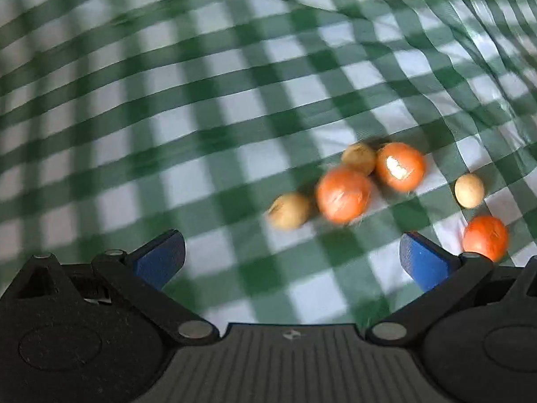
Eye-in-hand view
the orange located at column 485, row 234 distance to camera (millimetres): 208
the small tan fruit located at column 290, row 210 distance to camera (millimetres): 221
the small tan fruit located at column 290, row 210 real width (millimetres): 30
